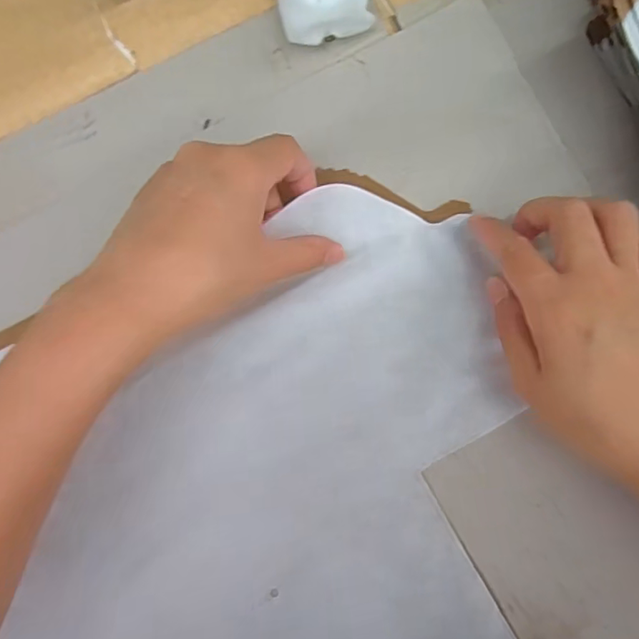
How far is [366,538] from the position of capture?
0.30 meters

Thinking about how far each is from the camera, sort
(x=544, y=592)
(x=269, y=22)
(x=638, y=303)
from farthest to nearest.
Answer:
(x=269, y=22), (x=544, y=592), (x=638, y=303)

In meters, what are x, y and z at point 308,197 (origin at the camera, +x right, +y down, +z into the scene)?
(-0.006, -0.068, 0.291)

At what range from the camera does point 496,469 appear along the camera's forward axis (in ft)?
1.00

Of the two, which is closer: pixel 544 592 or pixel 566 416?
pixel 566 416

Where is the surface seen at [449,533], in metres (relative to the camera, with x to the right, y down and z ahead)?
(0.072, 0.119, 0.301)

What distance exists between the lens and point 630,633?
0.29 m

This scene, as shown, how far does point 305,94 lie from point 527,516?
0.927 ft

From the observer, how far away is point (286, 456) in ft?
1.01

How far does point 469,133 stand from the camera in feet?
1.05

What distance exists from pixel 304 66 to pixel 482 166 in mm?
127

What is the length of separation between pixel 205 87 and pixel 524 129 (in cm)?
19.8

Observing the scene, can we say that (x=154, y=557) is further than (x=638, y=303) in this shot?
Yes

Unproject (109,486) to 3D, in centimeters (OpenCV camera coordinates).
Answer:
(-11.7, 9.2, 30.3)

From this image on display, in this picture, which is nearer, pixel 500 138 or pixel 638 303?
pixel 638 303

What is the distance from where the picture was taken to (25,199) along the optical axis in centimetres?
32.2

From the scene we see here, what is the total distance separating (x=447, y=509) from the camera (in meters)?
0.30

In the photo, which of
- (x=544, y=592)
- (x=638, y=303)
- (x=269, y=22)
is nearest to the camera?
(x=638, y=303)

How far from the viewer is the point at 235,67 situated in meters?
0.33

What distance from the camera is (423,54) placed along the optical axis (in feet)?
1.07

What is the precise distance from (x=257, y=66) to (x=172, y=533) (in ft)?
0.93

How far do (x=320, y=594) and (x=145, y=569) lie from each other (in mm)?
98

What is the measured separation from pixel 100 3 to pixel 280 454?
29.4cm
